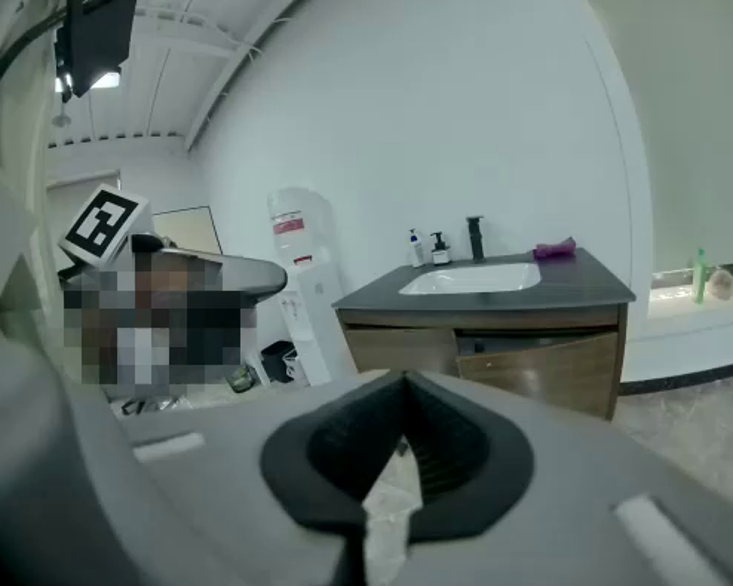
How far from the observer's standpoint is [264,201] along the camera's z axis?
1.603 m

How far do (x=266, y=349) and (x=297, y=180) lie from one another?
51.29 inches

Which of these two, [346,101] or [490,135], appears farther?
[346,101]

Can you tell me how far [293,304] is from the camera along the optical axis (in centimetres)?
126.8

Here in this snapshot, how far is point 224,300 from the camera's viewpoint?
17.5 cm

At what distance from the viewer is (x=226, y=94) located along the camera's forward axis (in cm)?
161.2

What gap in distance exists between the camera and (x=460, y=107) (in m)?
0.628

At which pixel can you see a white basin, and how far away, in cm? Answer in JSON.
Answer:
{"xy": [469, 276], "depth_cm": 74.6}

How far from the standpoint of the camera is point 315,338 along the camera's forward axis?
4.134ft

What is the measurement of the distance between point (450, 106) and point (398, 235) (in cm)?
60.6

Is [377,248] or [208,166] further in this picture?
[208,166]

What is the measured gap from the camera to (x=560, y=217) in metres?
0.576

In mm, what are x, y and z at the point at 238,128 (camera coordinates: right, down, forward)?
(-1226, -1418, 1600)

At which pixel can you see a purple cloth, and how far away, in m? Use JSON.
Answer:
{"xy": [554, 249], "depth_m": 0.568}

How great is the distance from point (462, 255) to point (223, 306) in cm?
87.1

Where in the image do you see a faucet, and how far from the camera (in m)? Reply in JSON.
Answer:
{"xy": [475, 238], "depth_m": 0.739}

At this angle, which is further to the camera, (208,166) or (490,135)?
(208,166)

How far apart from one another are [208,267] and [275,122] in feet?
5.535

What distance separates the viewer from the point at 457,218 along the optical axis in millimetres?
813

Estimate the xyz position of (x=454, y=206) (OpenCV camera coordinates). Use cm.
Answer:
(35.0, -34.2, 80.2)
